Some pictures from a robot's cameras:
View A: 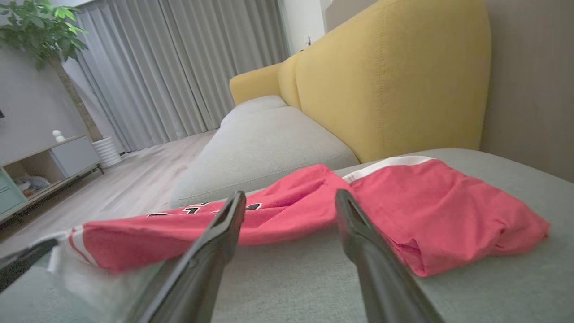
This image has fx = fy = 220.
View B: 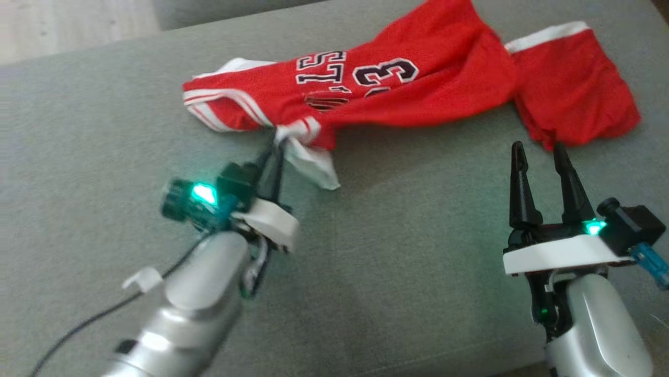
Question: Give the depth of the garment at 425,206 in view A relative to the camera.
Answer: 216 mm.

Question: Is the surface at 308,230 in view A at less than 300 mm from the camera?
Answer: Yes.

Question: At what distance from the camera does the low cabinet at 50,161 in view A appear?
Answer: 2028 mm.

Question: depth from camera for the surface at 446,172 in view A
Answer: 264 mm.

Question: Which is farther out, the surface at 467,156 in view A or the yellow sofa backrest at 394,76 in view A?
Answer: The yellow sofa backrest at 394,76 in view A.

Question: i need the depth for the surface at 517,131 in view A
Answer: 484 mm.

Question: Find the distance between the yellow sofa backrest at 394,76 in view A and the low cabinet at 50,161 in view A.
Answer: 2949 mm.

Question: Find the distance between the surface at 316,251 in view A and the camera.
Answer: 243 mm.

